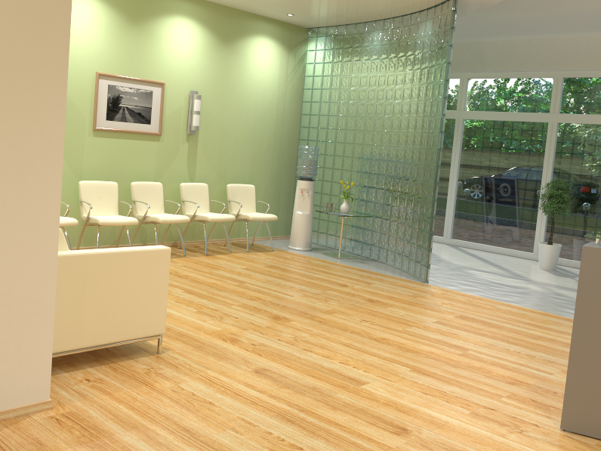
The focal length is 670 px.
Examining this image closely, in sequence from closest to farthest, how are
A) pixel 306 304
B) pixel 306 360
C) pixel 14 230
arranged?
pixel 14 230, pixel 306 360, pixel 306 304

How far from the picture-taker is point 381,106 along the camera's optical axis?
367 inches

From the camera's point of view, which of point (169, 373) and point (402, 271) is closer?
point (169, 373)

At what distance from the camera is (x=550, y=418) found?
412cm

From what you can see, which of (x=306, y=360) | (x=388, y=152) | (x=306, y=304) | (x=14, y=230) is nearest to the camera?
(x=14, y=230)

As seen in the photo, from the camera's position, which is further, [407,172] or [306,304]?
[407,172]

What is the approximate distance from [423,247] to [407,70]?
2.39 meters

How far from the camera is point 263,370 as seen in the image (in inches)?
176

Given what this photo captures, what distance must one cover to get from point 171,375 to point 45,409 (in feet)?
2.84

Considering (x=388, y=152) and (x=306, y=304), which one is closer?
(x=306, y=304)

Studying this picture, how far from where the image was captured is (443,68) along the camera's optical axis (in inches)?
310

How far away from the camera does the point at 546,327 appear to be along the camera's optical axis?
6.41m

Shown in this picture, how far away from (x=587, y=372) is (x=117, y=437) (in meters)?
2.59

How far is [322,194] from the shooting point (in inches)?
406

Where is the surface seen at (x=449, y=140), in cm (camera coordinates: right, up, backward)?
(263, 151, -1183)

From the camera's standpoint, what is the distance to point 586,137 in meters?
10.3

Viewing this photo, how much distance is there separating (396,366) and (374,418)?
1.02m

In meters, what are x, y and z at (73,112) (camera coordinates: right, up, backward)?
(-2.67, 1.33, -7.77)

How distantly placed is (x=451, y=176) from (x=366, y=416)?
334 inches

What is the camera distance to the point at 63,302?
401cm

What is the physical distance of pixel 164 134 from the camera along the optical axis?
876 cm

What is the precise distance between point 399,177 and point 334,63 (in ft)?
7.52

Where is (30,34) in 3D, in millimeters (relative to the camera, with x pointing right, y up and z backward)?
(-1314, 930, -3193)
